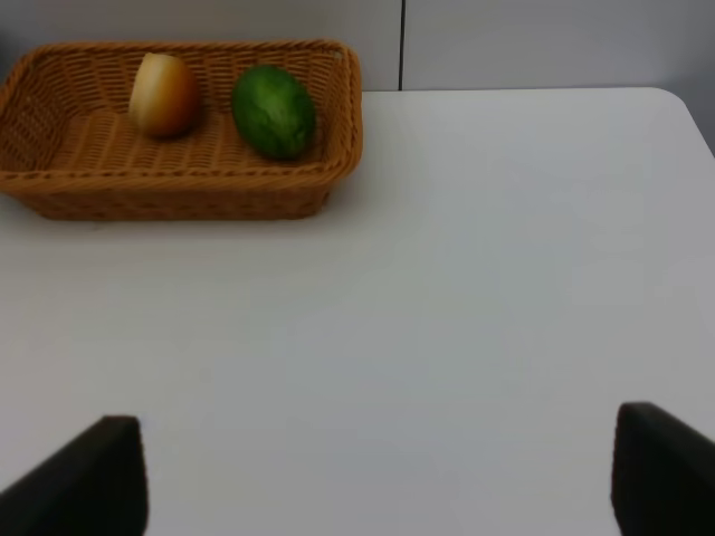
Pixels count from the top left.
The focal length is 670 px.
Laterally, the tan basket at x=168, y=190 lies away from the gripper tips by 5.5 inches to the left.
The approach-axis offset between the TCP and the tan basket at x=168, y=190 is 14.8 inches.
